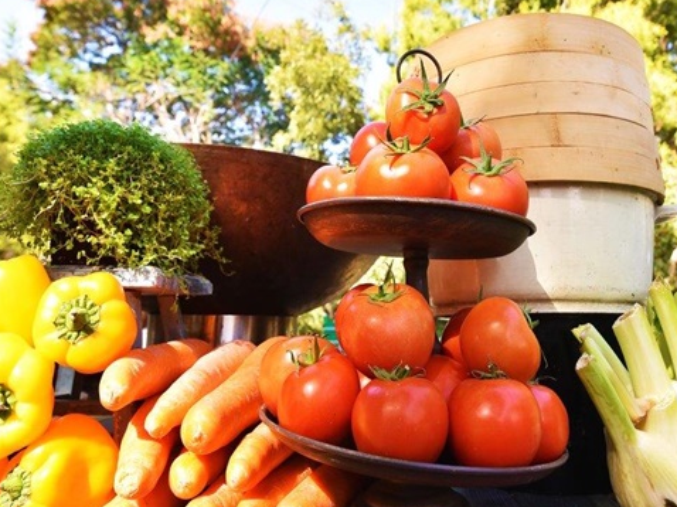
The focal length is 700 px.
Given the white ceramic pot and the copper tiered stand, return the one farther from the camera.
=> The white ceramic pot
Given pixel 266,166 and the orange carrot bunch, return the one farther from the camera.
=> Pixel 266,166
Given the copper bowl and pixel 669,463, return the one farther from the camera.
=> The copper bowl
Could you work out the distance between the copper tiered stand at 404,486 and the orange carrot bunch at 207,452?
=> 15.5 centimeters
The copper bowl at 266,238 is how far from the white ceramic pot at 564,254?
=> 32.9 centimeters
